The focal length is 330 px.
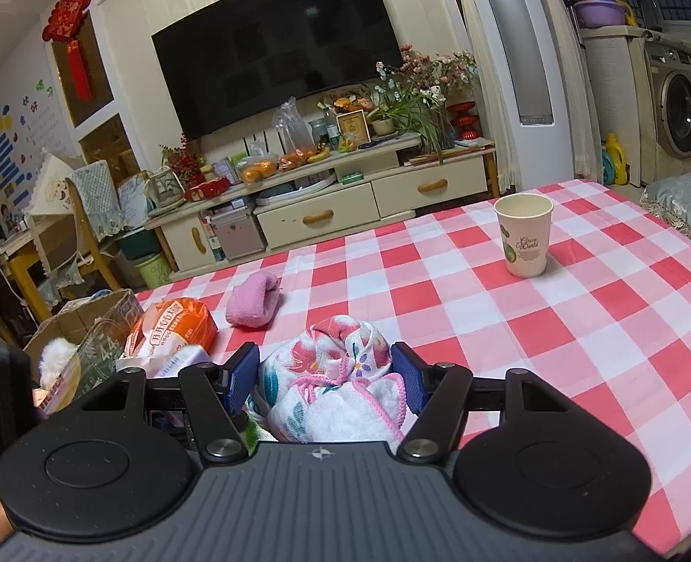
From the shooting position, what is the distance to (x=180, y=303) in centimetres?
39.9

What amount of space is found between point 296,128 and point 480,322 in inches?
51.93

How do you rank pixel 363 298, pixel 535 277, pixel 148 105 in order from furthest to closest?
1. pixel 148 105
2. pixel 363 298
3. pixel 535 277

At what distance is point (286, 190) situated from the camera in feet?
4.872

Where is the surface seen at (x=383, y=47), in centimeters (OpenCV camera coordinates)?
(19.9, -109.1, 131.3)

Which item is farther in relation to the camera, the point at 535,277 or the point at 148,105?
the point at 148,105

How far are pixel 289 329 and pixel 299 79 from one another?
4.660ft

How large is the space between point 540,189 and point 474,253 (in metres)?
0.257

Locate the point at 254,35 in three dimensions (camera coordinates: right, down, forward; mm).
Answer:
(-421, -1175, 1265)

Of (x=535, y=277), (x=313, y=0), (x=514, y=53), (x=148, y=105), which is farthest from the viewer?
(x=148, y=105)

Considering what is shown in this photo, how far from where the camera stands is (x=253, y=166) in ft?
4.552

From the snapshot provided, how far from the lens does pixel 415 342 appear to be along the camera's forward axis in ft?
1.086

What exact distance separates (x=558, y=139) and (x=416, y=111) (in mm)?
653

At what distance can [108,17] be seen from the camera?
1122mm

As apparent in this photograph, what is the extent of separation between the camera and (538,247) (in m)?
0.330

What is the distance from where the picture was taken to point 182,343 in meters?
0.336

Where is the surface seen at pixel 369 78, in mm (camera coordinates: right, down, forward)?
(126, -954, 1402)

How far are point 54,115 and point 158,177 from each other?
108.5 cm

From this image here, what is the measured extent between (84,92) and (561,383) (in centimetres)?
236.6

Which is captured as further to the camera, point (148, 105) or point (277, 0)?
point (148, 105)

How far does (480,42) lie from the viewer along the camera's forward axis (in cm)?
108.8

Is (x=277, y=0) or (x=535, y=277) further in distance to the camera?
(x=277, y=0)

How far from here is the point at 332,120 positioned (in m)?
1.457
